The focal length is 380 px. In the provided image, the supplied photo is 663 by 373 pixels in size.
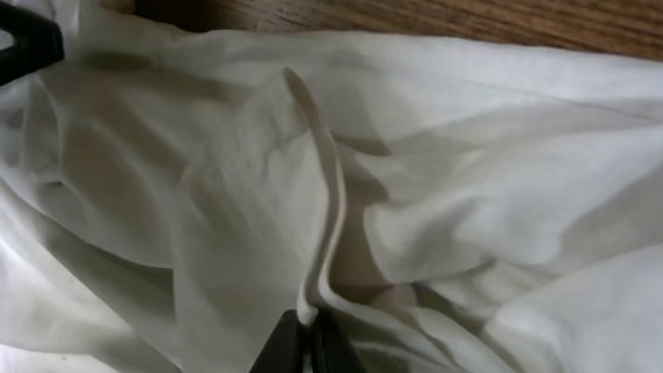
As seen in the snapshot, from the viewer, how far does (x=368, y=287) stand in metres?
0.105

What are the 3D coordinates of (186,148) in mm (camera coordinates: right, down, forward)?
(-49, -13, 124)

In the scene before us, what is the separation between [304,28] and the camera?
0.381ft

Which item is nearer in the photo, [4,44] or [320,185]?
[320,185]

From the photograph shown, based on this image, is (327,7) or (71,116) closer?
(327,7)

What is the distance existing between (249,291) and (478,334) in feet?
0.217

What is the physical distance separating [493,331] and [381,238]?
1.42 inches

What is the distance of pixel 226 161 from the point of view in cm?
11.8

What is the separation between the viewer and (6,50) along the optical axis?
5.65 inches

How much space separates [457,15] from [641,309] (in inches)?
3.12

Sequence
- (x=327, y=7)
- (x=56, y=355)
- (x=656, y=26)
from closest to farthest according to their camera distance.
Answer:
(x=656, y=26) → (x=327, y=7) → (x=56, y=355)

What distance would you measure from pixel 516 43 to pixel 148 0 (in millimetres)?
131

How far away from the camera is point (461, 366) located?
0.099 metres

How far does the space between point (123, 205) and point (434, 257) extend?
0.108 m

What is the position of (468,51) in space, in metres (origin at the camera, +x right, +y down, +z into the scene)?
(0.034, -0.033, 0.095)

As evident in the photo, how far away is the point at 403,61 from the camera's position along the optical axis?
4.00 inches

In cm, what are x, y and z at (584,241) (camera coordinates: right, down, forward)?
(5.7, 1.2, 8.6)

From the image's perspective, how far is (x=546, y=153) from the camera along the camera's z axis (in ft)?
0.283

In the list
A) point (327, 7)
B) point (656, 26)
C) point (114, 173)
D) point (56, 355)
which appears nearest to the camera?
point (656, 26)

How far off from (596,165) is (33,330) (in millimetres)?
252

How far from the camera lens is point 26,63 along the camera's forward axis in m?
0.146

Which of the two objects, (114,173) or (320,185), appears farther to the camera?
(114,173)

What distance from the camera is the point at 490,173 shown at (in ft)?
0.296
